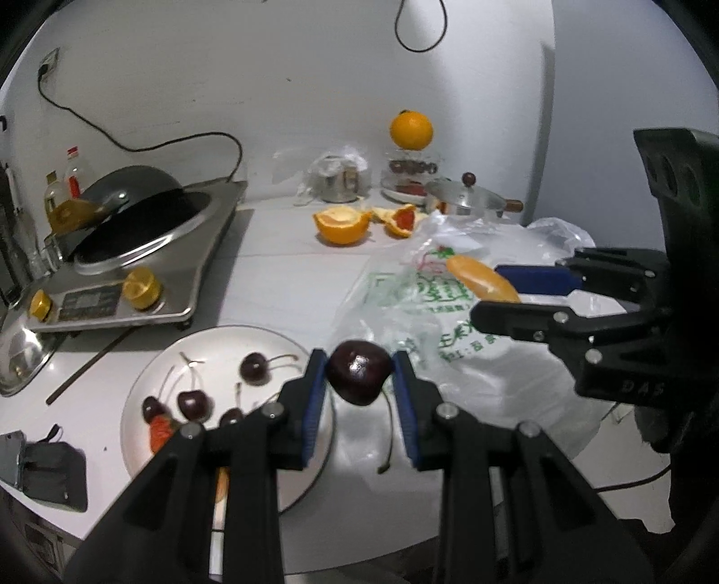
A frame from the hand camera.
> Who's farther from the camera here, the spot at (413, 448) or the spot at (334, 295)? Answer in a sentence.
From the camera's viewpoint, the farther of the spot at (413, 448) and the spot at (334, 295) is the spot at (334, 295).
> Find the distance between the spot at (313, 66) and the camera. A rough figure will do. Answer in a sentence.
The depth of the spot at (313, 66) is 47 cm.
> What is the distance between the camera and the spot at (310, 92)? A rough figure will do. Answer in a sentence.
The photo places the spot at (310, 92) at a depth of 51 cm.
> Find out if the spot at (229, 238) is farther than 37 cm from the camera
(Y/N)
Y
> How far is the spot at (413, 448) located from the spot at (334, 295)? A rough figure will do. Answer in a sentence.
The spot at (413, 448) and the spot at (334, 295) sit about 27 cm from each other.
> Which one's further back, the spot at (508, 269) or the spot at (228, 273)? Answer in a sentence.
Out of the spot at (508, 269) and the spot at (228, 273), the one further from the camera is the spot at (228, 273).
